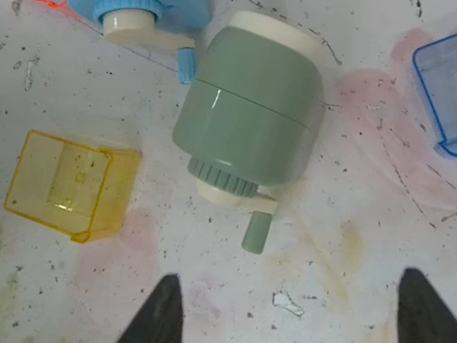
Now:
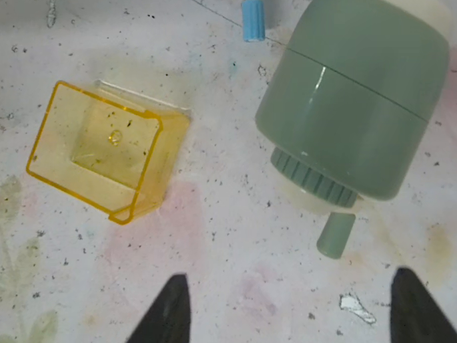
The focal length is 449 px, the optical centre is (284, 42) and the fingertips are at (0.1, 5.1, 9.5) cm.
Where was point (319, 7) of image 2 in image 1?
[215, 45]
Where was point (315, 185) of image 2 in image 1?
[225, 183]
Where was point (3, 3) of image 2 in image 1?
out of view
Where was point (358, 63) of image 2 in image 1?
[245, 84]
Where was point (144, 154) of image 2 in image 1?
[99, 185]
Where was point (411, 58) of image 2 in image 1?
[284, 76]
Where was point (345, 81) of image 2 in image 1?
[237, 98]
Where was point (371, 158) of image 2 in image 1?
[259, 154]
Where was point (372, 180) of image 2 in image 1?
[263, 170]
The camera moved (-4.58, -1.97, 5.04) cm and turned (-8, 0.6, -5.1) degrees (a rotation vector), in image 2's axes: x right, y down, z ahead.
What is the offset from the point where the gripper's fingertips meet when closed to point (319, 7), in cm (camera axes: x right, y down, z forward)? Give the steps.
Match in image 1: (215, 45)
Lens distortion: small
With the camera's turn undone = (215, 45) rotated by (8, -0.6, 5.1) degrees = (212, -24)
Shift in x = 212 − 319 = -107 px
Pixels from centre = 212 − 284 = -72 px
Depth = (focal length × move right − pixels from centre × move ahead) ÷ shift = (449 × (-4.58) − (-72) × 5.04) ÷ (-107) = (-2056.42 − (-362.88)) ÷ (-107) = -1693.54 ÷ (-107) = 15.8 cm
Right of the camera = (x − centre x) × depth ÷ focal length = (319 − 284) × 15.8 ÷ 449 = 1.2 cm
Down from the camera = (y − centre y) × depth ÷ focal length = (7 − 42) × 15.8 ÷ 449 = -1.2 cm
From the fingertips = (right, down, depth) − fingertips = (1.2, -1.2, 15.8) − (0.1, 5.1, 9.5) = (1.1, -6.3, 6.3) cm
Between the fingers? no
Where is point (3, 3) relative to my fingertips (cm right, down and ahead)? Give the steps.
Match in image 1: out of view, so can't triangulate
Depth by eye ≈ 25.8 cm
Right of the camera ≈ -16.2 cm
Down from the camera ≈ -2.1 cm
From the fingertips = (right, down, depth) − fingertips = (-16.2, -2.1, 25.8) − (0.1, 5.1, 9.5) = (-16.3, -7.2, 16.3) cm
Between the fingers? no
